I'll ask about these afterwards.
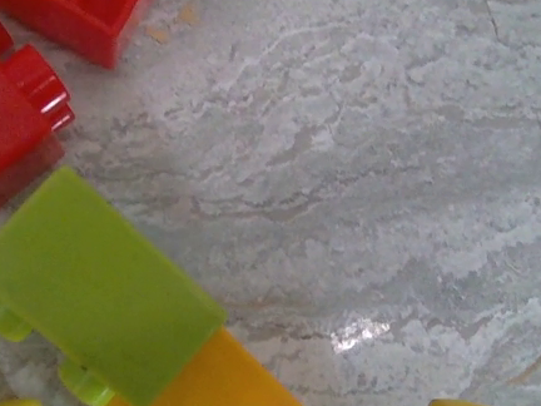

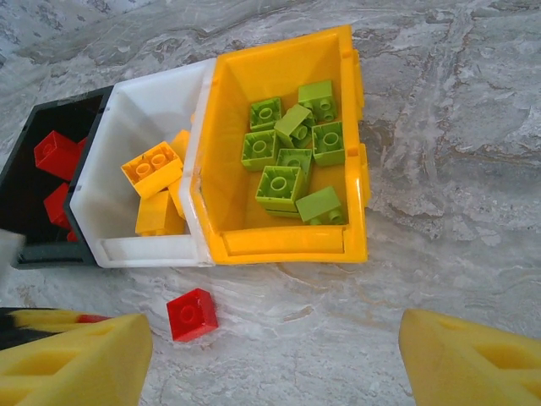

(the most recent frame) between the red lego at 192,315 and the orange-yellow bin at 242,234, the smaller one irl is the red lego.
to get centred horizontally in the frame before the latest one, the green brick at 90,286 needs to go right.
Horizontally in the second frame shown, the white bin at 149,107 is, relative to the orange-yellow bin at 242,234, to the left.
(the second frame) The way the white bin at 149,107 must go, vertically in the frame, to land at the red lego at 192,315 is down.
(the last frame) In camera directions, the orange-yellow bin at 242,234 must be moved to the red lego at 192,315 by 4.2 cm left, 6.6 cm down and 1.5 cm forward.
